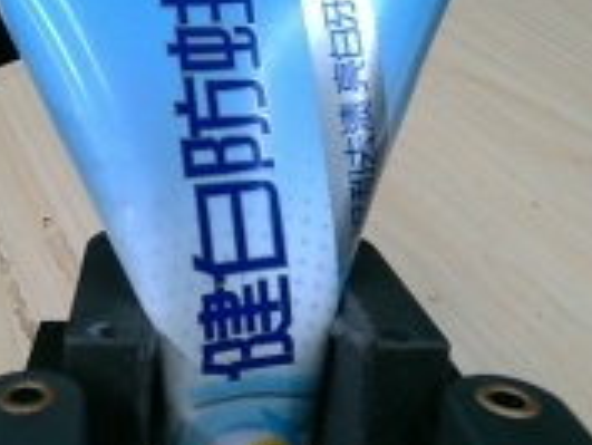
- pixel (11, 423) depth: 6.2 cm
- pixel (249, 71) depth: 8.0 cm
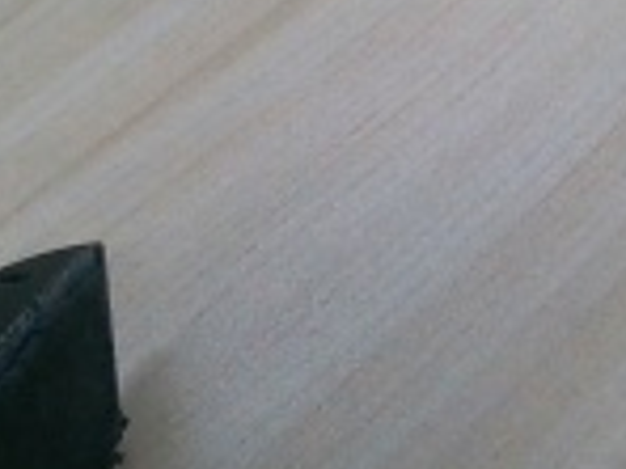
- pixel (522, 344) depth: 11.2 cm
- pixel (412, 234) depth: 12.0 cm
